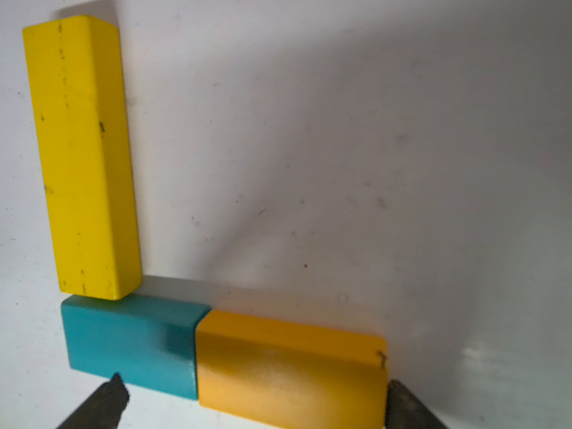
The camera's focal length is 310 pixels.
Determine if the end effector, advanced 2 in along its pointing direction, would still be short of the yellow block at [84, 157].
nope
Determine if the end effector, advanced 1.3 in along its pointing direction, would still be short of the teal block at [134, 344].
nope
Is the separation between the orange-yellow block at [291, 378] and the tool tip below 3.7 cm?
yep
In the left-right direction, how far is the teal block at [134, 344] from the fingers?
41 mm left.
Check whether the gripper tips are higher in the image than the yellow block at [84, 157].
Nope.
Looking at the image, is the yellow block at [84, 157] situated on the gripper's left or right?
Hmm, left.
